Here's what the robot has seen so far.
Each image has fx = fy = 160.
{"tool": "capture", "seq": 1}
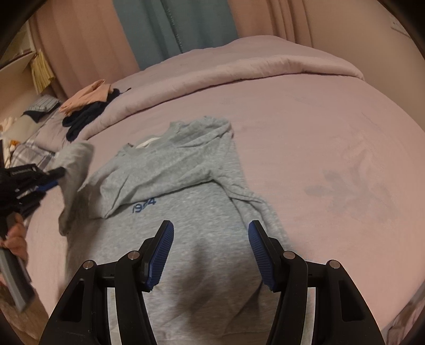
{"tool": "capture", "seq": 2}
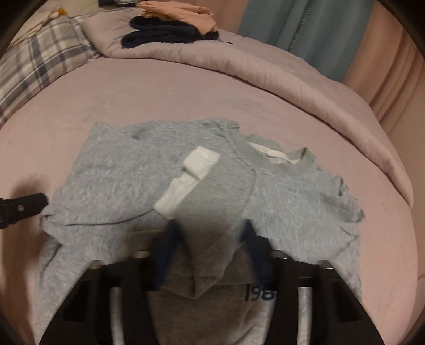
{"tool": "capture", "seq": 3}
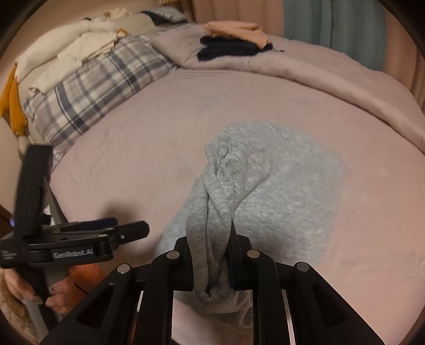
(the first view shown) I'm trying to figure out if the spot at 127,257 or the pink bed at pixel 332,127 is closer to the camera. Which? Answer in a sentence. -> The nearer one is the spot at 127,257.
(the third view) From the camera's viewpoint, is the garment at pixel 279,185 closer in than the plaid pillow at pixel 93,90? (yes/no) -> yes
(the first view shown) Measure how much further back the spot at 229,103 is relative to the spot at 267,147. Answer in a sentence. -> It's 135 millimeters farther away.
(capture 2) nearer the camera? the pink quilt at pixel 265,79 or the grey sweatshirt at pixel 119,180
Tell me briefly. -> Closer: the grey sweatshirt
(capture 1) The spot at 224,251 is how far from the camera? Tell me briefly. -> Close to 173 millimeters.
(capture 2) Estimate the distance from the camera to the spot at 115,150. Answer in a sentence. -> It's about 158 millimeters away.
